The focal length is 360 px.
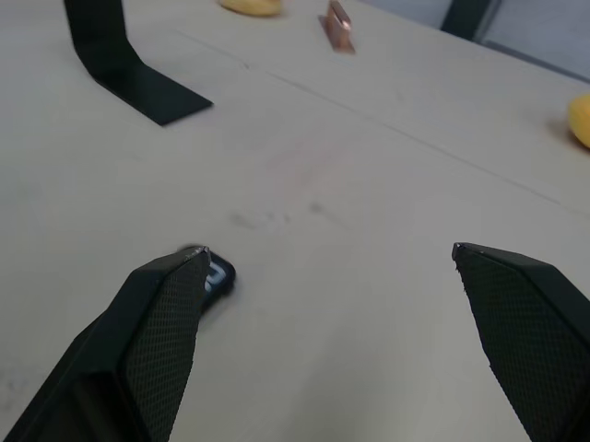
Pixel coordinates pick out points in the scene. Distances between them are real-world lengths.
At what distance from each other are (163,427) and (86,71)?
1.072 ft

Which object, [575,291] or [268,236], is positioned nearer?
[575,291]

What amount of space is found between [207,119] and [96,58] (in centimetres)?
12.3

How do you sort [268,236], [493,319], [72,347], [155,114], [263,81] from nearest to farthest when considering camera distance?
[72,347]
[493,319]
[268,236]
[155,114]
[263,81]

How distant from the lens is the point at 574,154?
1.167 ft

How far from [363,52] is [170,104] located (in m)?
0.274

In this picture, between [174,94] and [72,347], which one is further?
[174,94]

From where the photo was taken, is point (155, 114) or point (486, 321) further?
point (155, 114)

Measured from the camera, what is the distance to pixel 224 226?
20.9cm

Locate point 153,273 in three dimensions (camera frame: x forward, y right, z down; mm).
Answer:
(74, -29, 12)

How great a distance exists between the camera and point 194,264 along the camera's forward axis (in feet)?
0.298

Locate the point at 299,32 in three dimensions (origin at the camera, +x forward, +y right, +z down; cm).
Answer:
(45.9, 0.6, -23.6)

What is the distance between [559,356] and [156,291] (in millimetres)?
74

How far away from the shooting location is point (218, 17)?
1.478 ft

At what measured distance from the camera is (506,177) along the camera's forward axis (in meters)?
0.303

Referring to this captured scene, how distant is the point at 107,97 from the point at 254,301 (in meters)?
0.217

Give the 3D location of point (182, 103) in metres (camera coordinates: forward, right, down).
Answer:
(0.292, -0.091, -0.092)

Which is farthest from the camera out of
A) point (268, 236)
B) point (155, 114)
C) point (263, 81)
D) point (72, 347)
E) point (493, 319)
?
point (263, 81)

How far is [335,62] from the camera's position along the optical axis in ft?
1.353

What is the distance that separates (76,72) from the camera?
0.303 m

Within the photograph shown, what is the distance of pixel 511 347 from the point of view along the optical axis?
76 millimetres

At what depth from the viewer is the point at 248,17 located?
468mm

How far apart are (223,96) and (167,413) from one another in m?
0.287
